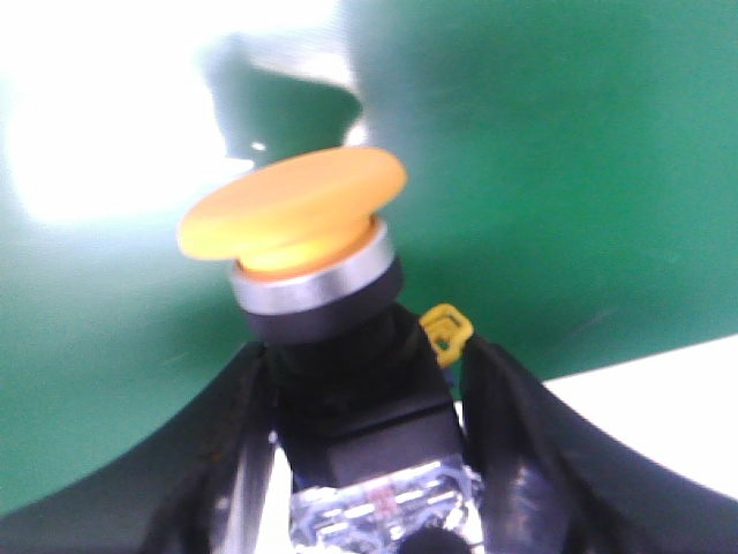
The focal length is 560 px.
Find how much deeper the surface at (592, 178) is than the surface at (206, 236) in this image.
6.8 centimeters
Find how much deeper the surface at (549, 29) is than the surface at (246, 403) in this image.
6.3 centimeters
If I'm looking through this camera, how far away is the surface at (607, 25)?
16.0 centimeters
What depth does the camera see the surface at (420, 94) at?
15.9 centimeters
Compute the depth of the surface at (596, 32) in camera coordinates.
16.0 centimeters
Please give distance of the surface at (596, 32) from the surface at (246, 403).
13.7 centimeters
